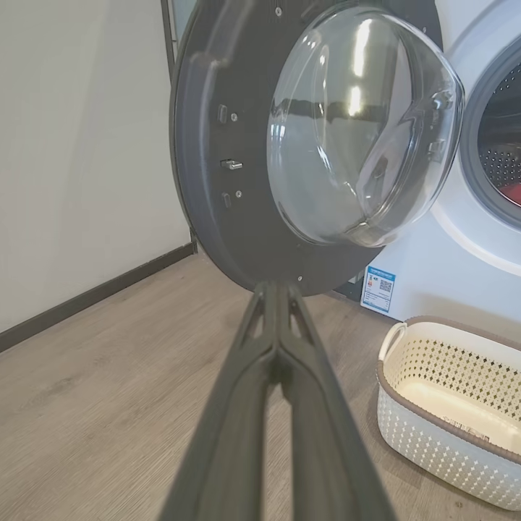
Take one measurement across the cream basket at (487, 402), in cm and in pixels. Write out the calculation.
Real size ~ 25.6 cm
Edge pixels: (453, 485), (513, 342)
Size in pixels = sqrt((513 - 453)**2 + (485 - 342)**2) = 155 px
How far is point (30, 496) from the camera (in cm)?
54.7
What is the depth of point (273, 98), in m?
0.359
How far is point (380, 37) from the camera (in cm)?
38.4
